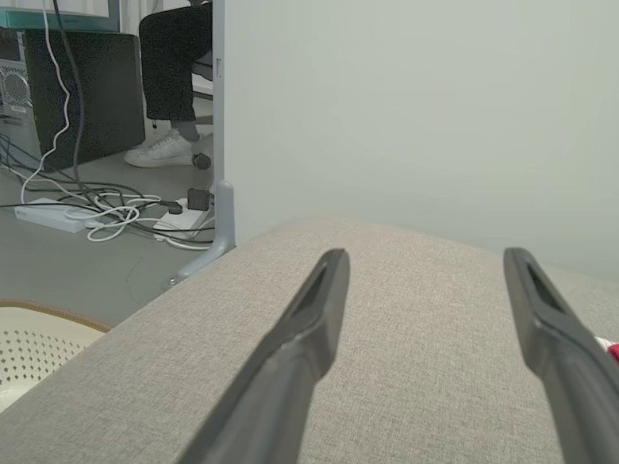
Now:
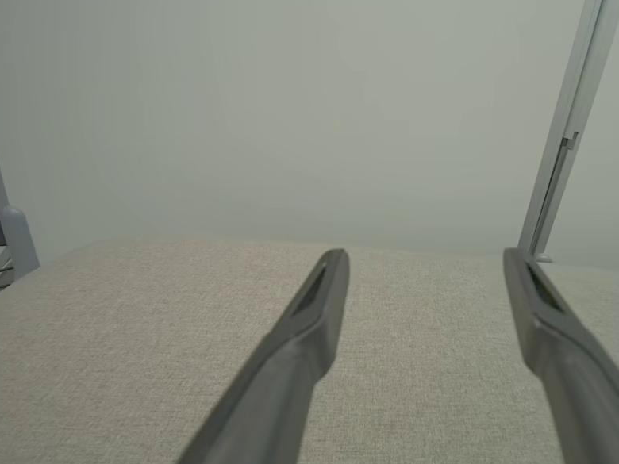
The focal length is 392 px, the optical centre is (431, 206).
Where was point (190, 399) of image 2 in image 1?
[406, 337]
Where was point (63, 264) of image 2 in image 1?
[295, 227]
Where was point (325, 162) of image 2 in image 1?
[476, 177]
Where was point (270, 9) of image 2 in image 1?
[454, 44]
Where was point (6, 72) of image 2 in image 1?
[251, 79]
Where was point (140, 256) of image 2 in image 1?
[346, 231]
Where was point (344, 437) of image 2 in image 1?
[523, 391]
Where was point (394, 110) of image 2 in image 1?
[546, 137]
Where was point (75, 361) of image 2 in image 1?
hidden
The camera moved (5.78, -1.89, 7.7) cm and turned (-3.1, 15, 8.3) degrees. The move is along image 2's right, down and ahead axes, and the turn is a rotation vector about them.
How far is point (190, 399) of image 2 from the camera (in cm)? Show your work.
Match in image 1: (406, 337)
Lens distortion: small
With the camera's turn undone = (406, 337) rotated by (3.1, -15, -8.3) degrees = (319, 329)
Shift in x = 319 - 190 = 129 px
Pixels from centre = 319 - 431 = -112 px
Depth = (focal length · move right - pixels from centre · move ahead) / shift = (392 · 5.78 - (-112) · 7.7) / 129 = (2265.76 - (-862.4)) / 129 = 3128.16 / 129 = 24.2 cm
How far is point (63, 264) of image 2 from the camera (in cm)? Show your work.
Match in image 1: (295, 227)
Lens distortion: too large to triangulate
Depth ≈ 35.9 cm
